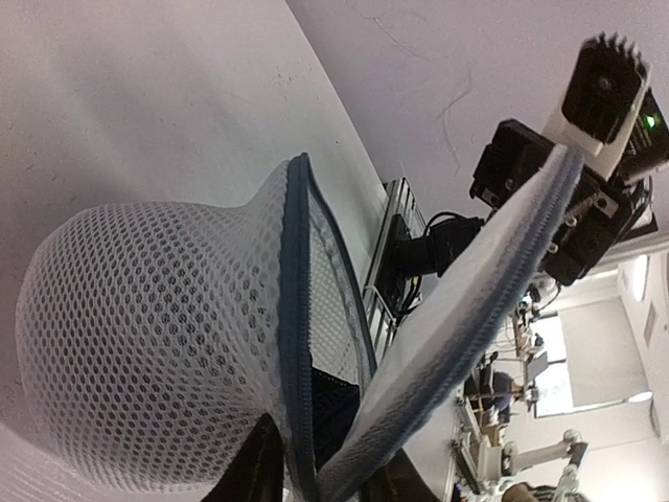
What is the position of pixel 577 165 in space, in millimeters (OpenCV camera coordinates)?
(71, -22, 81)

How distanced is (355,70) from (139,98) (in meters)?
0.432

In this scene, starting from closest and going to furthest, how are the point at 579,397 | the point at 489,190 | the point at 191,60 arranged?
the point at 489,190 → the point at 191,60 → the point at 579,397

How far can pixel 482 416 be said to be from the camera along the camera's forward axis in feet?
8.632

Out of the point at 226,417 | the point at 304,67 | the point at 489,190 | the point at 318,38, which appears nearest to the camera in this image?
the point at 226,417

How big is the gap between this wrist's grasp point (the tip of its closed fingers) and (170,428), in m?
0.060

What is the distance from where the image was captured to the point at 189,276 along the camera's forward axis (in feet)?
0.377

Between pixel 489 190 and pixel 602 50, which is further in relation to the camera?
pixel 489 190

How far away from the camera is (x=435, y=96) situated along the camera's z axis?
57.2cm

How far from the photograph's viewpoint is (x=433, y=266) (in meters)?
0.535

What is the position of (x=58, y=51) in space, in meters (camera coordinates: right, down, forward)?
(-0.186, -0.135, 0.174)

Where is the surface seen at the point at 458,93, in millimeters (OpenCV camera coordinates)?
(231, -265, 558)

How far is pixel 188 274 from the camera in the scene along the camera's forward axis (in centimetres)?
11.5

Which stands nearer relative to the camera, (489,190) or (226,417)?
(226,417)

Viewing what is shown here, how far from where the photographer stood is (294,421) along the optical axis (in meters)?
0.074

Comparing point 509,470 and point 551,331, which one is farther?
point 551,331

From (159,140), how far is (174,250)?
0.558 ft

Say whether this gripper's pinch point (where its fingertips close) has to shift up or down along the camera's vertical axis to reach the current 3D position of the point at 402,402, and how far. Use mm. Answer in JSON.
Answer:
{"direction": "up", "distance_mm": 19}

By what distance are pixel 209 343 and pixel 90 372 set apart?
58 millimetres

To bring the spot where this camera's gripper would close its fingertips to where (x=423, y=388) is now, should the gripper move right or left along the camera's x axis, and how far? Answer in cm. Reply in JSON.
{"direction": "right", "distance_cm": 2.2}

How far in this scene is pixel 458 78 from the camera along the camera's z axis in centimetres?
54.0

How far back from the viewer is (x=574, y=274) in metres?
0.186

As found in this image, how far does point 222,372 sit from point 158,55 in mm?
276

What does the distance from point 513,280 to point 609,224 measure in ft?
0.509

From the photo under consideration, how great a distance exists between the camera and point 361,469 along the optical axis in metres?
0.068

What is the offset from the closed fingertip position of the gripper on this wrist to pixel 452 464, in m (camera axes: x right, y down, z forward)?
(0.304, 0.474, 0.619)

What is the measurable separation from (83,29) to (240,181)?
0.648 ft
